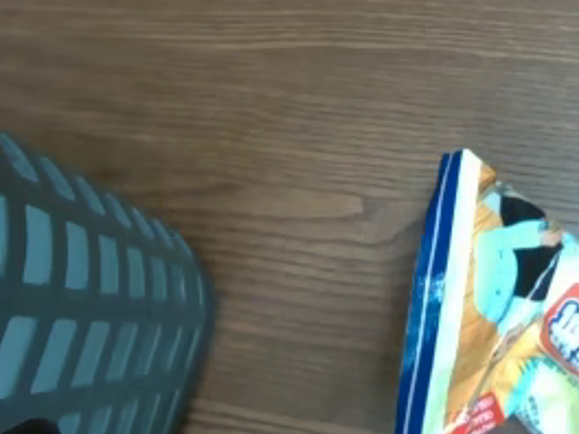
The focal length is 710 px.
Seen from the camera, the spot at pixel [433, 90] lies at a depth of 396mm.
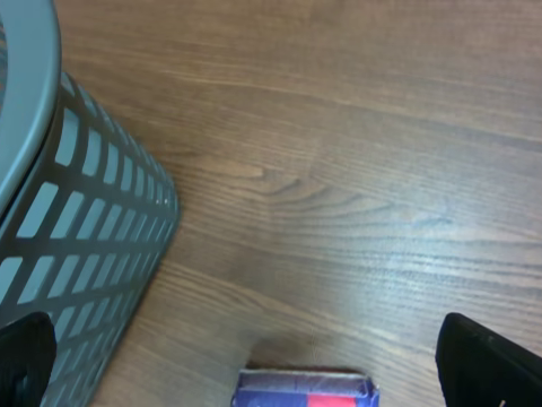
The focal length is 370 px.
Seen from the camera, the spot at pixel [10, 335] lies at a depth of 71mm.
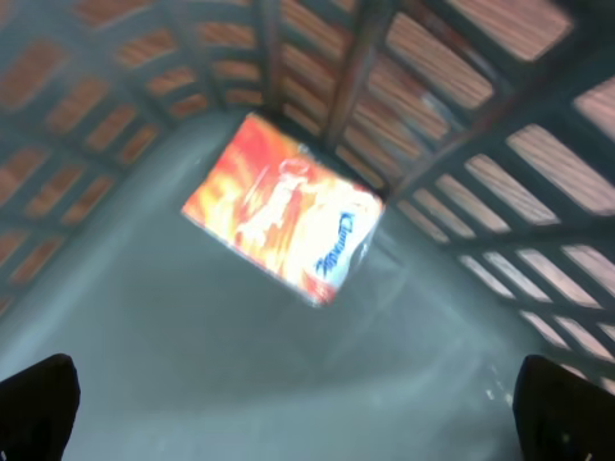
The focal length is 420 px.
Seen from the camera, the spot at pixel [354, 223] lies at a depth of 194mm.
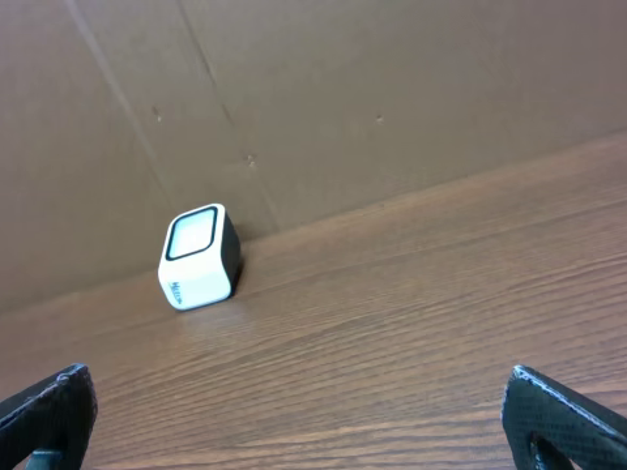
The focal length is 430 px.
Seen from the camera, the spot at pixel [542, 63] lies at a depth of 530mm.
